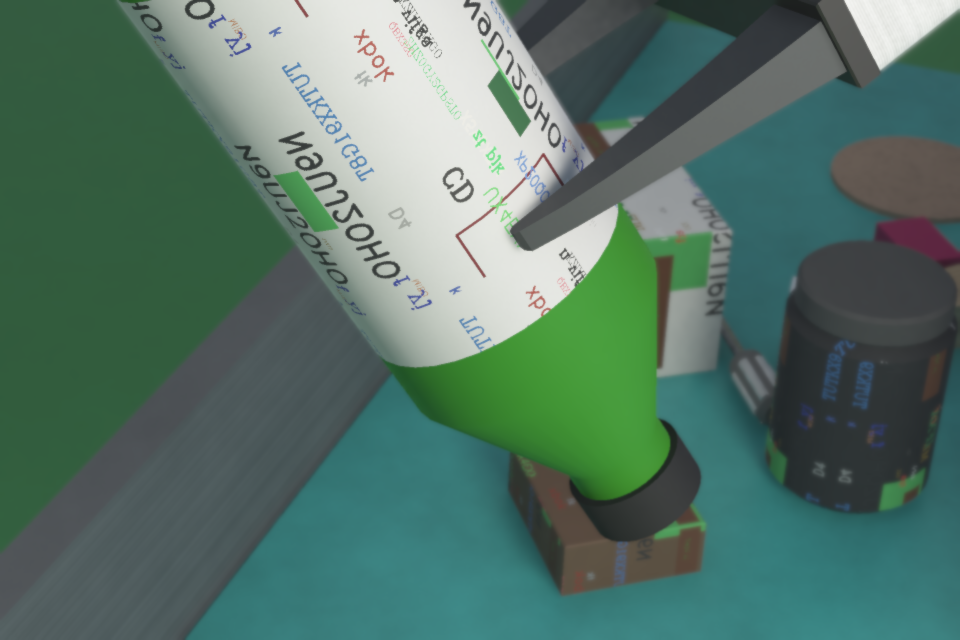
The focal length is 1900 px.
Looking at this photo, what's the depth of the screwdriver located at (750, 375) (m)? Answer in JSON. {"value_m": 0.95}
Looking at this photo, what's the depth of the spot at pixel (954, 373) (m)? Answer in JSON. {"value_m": 0.99}
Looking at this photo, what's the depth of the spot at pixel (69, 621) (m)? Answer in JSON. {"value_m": 0.71}
